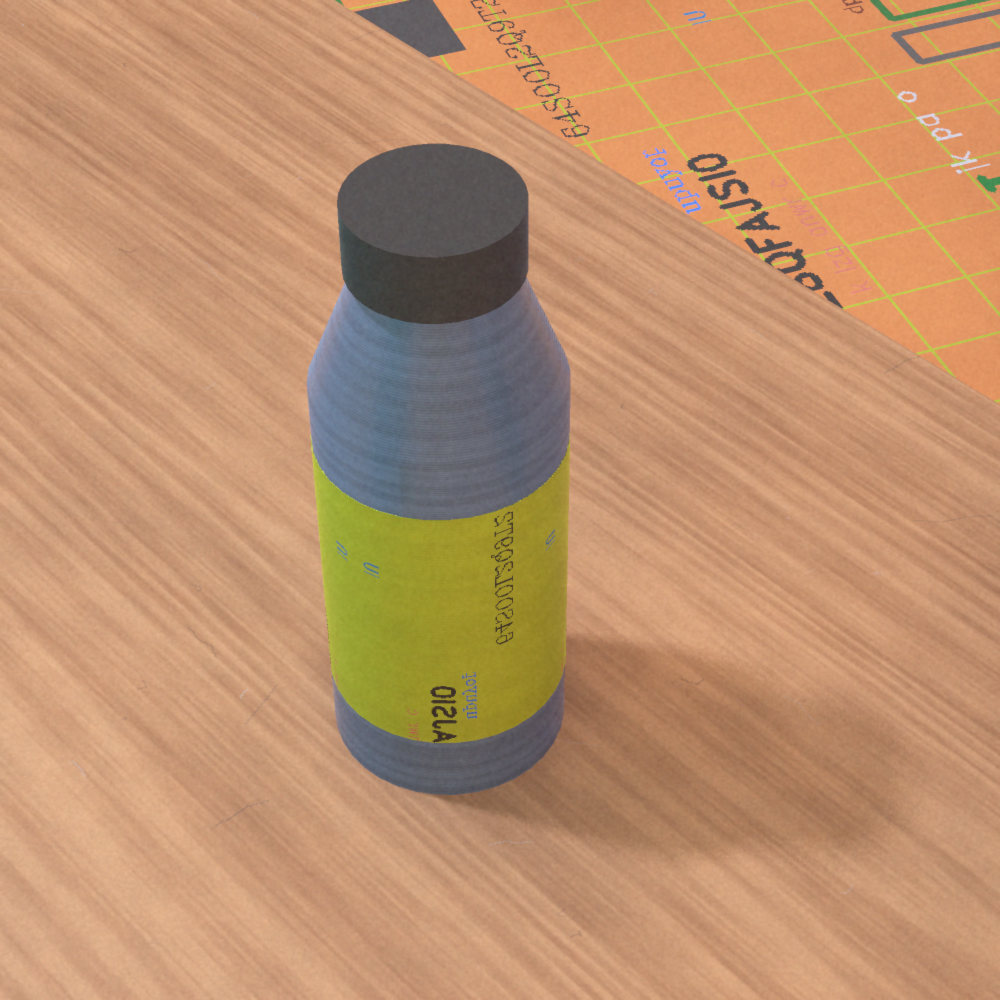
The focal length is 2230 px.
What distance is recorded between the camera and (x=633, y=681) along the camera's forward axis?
43.6 cm

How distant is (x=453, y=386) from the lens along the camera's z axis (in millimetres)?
353

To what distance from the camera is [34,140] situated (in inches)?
22.46

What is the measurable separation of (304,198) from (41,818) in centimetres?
19.6

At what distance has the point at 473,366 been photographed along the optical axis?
0.35 meters

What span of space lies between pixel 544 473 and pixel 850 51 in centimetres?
27.1

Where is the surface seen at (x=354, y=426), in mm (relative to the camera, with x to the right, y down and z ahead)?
(-23, -12, 360)

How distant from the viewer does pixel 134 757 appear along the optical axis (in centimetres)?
42.3

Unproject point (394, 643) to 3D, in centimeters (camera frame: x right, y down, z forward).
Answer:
(-1.8, 2.5, 38.9)

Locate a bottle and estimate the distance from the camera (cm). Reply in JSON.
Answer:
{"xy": [441, 476], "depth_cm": 36.0}

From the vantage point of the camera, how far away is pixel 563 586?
400 millimetres

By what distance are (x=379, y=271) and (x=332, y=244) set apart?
0.20 metres

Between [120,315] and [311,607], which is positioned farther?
[120,315]

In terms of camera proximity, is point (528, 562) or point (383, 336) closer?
point (383, 336)

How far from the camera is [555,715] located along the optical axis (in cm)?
42.0

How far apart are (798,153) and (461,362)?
0.782 feet

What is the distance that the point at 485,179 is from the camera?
0.35 m

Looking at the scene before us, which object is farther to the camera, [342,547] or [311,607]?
[311,607]
